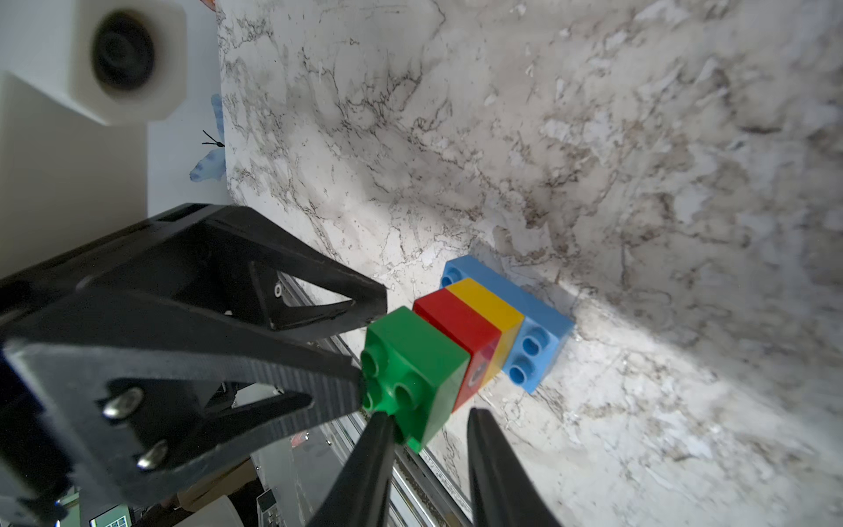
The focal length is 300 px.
(1) Up or down, and how much, to bring the fingers in line with the green brick @ 419,366 in the wrist camera picture? Roughly is fine.
Solution: Up 19 mm.
(2) how much to nudge the hand left or right for the green brick @ 419,366
Roughly is fine.
Solution: Left 2 mm.
(3) How far must you still advance to be level with the green brick @ 419,366? Roughly is fine.
Solution: ~7 mm.
